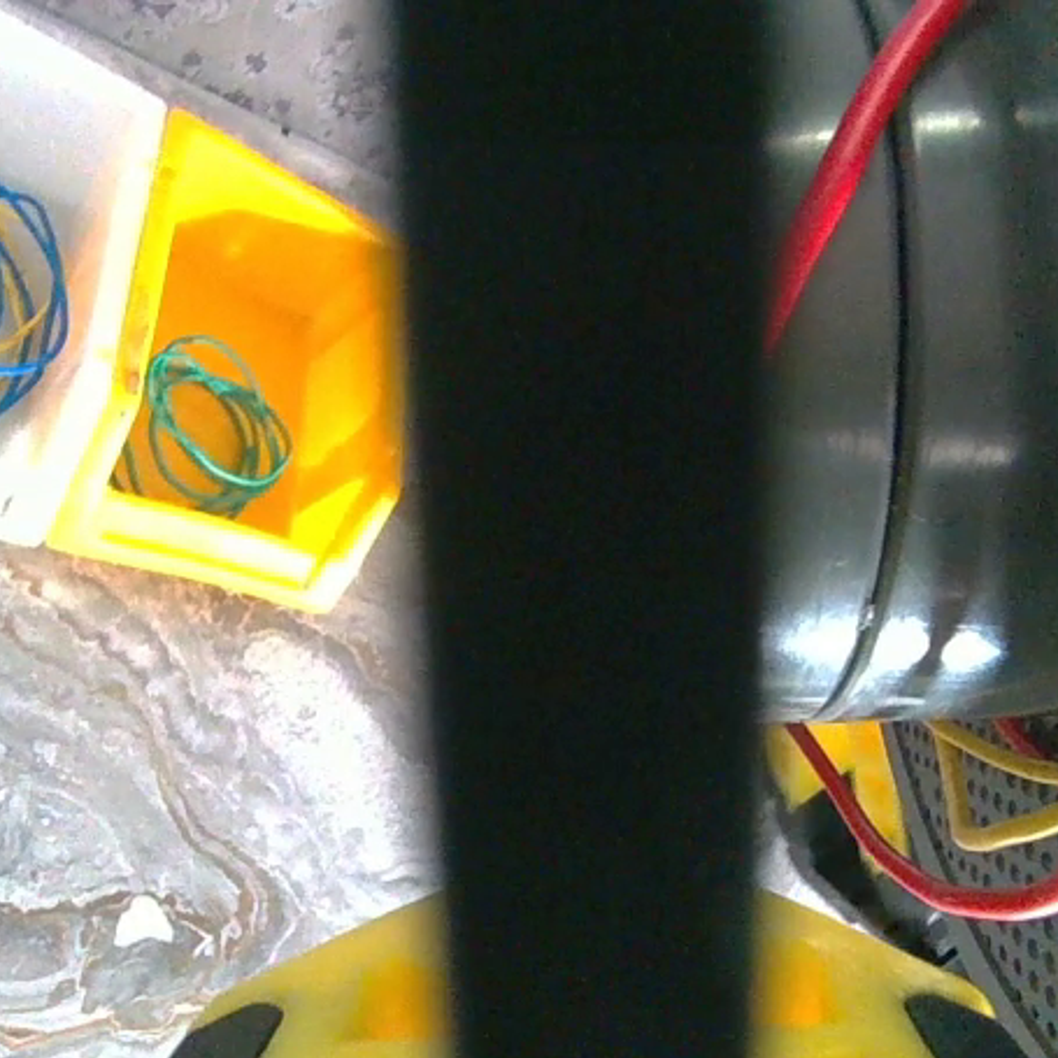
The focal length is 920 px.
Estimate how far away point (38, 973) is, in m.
0.323
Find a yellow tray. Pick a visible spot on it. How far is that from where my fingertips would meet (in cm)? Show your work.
Where the fingertips would meet: at (582, 902), depth ≈ 9.3 cm
Yellow tray: at (315, 305), depth ≈ 46.7 cm
Ahead = object depth - fingertip depth = 46.7 - 9.3 = 37.4 cm
Right of the fingertips ≈ -13.2 cm
Down from the fingertips ≈ -16.5 cm
Distance = √(ahead² + right² + down²) = √(37.4² + (-13.2)² + (-16.5)²) = 43.0 cm
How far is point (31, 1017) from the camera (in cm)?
31.7
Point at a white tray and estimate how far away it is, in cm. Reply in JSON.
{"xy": [105, 189], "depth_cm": 35.4}
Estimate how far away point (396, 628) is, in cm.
47.2
